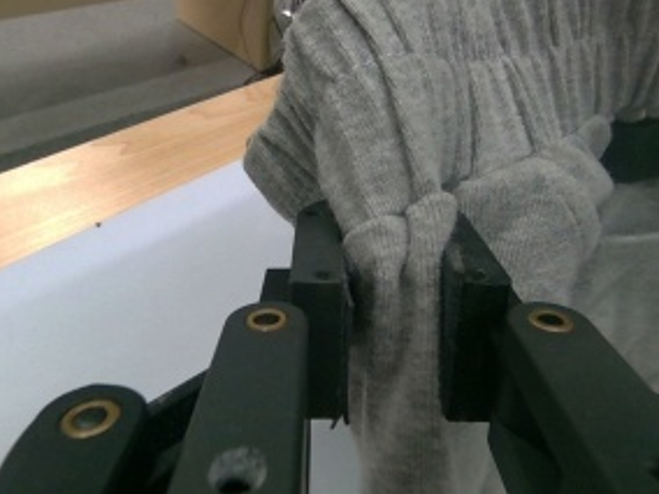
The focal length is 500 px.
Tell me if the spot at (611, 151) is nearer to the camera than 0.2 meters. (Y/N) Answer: Y
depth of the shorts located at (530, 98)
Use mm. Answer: approximately 120 millimeters
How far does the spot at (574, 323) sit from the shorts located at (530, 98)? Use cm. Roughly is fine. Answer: approximately 7 centimeters
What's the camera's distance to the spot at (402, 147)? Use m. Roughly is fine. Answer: approximately 0.10 meters
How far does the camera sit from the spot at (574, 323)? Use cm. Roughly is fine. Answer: approximately 7 centimeters
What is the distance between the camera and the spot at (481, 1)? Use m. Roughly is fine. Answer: approximately 0.11 meters
